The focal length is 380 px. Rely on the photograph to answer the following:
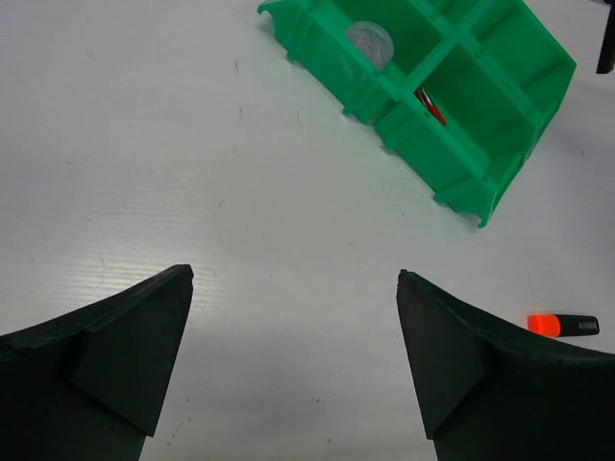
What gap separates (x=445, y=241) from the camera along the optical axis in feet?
1.460

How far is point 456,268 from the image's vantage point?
44.2 cm

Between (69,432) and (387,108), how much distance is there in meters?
0.393

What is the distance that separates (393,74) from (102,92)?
0.330 metres

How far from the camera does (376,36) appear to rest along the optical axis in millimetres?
405

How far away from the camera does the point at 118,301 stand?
102 millimetres

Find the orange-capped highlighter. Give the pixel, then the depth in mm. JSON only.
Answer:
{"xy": [561, 326], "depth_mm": 449}

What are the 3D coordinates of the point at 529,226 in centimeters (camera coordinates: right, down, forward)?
(29.1, -1.0, 49.0)

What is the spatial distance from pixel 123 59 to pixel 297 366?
1.151ft

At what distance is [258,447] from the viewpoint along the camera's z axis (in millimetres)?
338

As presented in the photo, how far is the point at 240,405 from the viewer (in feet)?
1.120

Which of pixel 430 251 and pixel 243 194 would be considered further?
pixel 430 251

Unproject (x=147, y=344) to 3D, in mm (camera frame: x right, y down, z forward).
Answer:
(-46, 32, 109)

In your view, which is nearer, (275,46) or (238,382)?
(238,382)

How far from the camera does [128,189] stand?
351 mm

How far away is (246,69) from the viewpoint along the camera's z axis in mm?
414

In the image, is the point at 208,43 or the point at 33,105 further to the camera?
the point at 208,43

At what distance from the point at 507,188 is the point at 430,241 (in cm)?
11.7

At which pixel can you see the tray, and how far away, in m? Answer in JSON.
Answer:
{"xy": [500, 163], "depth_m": 0.466}
